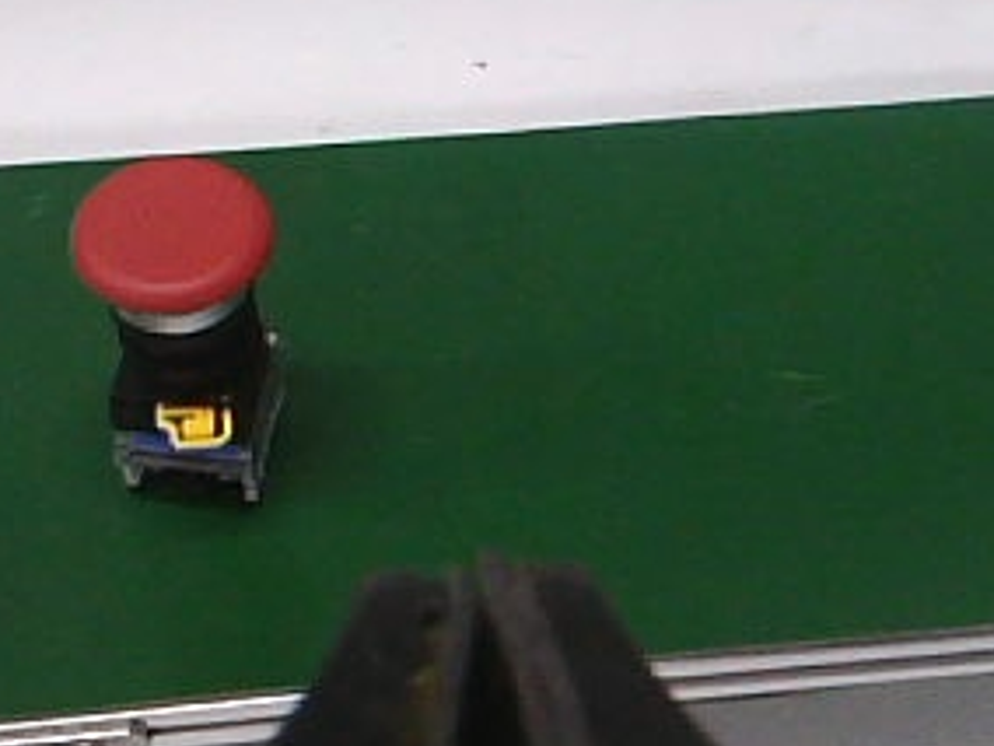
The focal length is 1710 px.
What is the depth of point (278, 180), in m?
0.429
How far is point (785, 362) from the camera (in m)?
0.400
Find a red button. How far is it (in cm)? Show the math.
Pixel: (169, 243)
Opposite edges: (75, 236), (274, 236)
Apparent span = 274 - 75 = 199 px
Actual span ~ 3.7 cm
Distance from the camera = focal length * actual span / apparent span = 1710 * 3.7 / 199 = 31.8 cm
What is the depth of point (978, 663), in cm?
36.9
